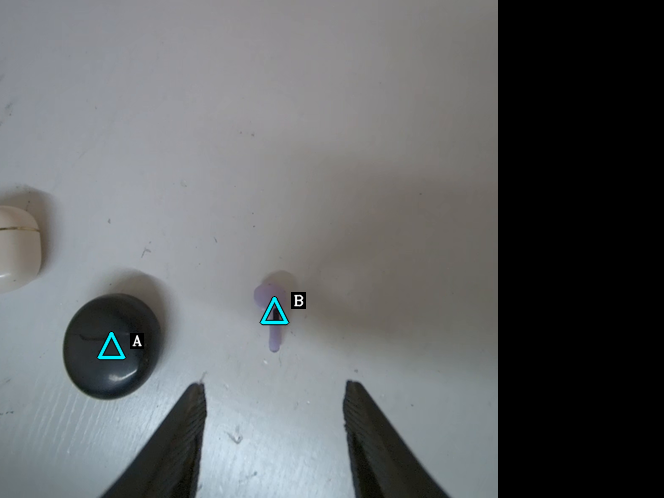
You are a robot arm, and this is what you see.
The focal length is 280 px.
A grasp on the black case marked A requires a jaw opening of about 4.8 cm.
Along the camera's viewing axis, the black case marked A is 14.0 cm out.
